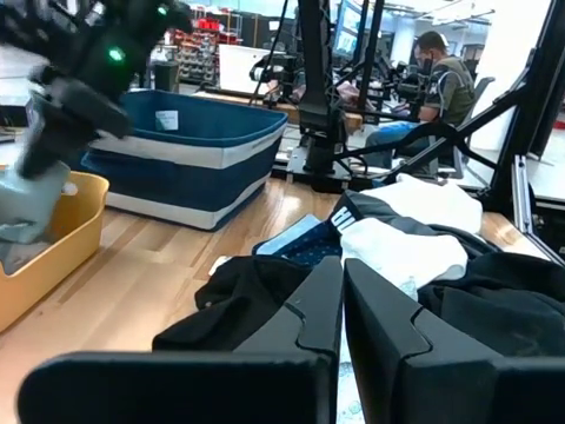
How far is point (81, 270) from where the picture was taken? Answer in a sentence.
Point (81, 270) appears at a camera distance of 0.426 m.
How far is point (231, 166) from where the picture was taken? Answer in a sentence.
Point (231, 166) appears at a camera distance of 0.497 m.
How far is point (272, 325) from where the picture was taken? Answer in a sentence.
Point (272, 325) appears at a camera distance of 0.067 m.
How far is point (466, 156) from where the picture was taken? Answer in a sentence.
Point (466, 156) appears at a camera distance of 0.752 m.
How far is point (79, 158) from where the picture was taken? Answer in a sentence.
Point (79, 158) appears at a camera distance of 0.510 m.
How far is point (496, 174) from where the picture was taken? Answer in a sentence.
Point (496, 174) appears at a camera distance of 0.735 m.
